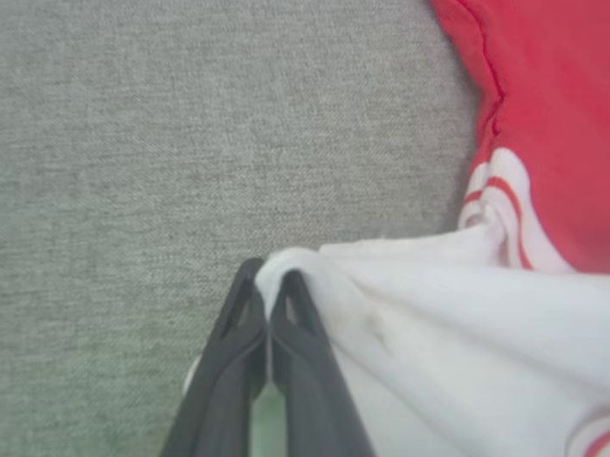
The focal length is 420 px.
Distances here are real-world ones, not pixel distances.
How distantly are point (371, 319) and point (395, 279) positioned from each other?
1.1 centimetres

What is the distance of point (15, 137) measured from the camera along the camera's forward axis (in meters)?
0.112

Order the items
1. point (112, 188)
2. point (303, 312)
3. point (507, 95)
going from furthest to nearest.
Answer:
point (507, 95) → point (112, 188) → point (303, 312)

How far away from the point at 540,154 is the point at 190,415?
11.8 cm

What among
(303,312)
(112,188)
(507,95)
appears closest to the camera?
(303,312)

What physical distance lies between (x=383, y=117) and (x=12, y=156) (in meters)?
0.106

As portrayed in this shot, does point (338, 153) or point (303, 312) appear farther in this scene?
point (338, 153)

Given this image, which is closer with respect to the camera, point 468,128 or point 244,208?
point 244,208

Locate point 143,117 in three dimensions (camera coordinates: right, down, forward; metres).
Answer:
(-0.047, -0.032, 0.119)

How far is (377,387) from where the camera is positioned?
0.099 meters

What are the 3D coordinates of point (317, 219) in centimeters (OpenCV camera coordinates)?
(0.3, -0.3, 11.4)

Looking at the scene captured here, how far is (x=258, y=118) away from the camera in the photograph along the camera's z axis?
12.4cm

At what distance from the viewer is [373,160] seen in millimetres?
123

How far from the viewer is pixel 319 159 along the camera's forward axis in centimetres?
12.1

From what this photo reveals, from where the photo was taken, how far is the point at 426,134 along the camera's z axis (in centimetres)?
12.9

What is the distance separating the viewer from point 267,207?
0.373ft

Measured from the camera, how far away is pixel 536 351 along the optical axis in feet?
0.324

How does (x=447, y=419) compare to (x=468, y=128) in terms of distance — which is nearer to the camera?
(x=447, y=419)

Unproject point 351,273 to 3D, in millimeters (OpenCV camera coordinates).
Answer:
(11, 11, 102)

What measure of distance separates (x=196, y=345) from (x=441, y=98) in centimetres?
10.5

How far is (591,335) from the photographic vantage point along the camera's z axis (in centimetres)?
9.8

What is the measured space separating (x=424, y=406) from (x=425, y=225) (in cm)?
4.7

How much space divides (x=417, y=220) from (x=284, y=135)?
0.045 m
